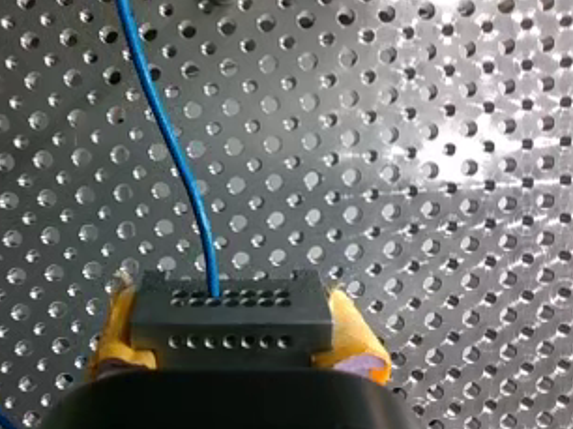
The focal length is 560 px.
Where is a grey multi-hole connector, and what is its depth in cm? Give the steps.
Pixel: (261, 326)
Opposite edges: (132, 320), (330, 320)
Span in pixels = 330 - 132 = 198 px
Actual span ≈ 4.0 cm
Distance = focal length × actual span / span in pixels = 560 × 4.0 / 198 = 11.3 cm
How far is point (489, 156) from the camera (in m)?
0.294
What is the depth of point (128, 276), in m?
0.301
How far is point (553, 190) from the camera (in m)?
0.296
